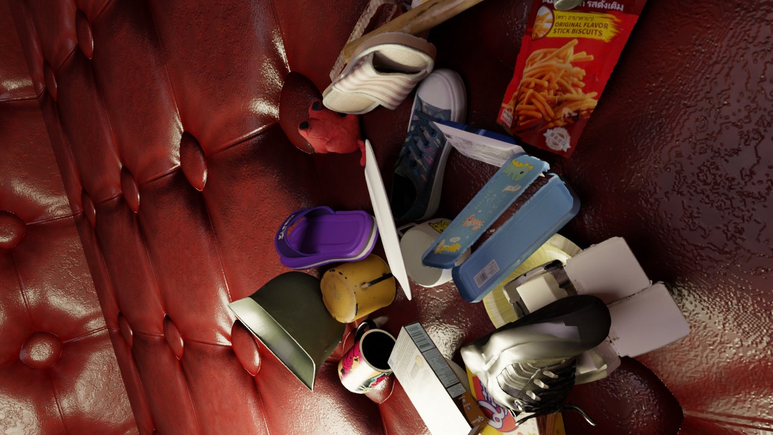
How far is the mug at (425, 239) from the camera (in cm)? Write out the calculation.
Edge pixels: (407, 274), (469, 248)
True size parallel to the image plane ≈ 10.0 cm
Apparent size = √((469 − 407)² + (274 − 248)²) = 67 px
Focal length ≈ 550 px
Depth = focal length × true size ÷ apparent size = 550 × 10.0 ÷ 67 = 82.1 cm
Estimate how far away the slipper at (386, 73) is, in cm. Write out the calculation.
Edge pixels: (414, 35), (338, 112)
True size parallel to the image plane ≈ 15.2 cm
Apparent size = √((414 − 338)² + (112 − 35)²) = 108 px
Depth = focal length × true size ÷ apparent size = 550 × 15.2 ÷ 108 = 77.4 cm
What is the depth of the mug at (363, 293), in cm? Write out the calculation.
Edge pixels: (324, 305), (392, 274)
True size parallel to the image plane ≈ 12.8 cm
Apparent size = √((392 − 324)² + (305 − 274)²) = 75 px
Depth = focal length × true size ÷ apparent size = 550 × 12.8 ÷ 75 = 93.9 cm
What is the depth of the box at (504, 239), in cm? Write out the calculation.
Edge pixels: (559, 176), (453, 281)
True size parallel to the image plane ≈ 18.5 cm
Apparent size = √((559 − 453)² + (281 − 176)²) = 149 px
Depth = focal length × true size ÷ apparent size = 550 × 18.5 ÷ 149 = 68.3 cm
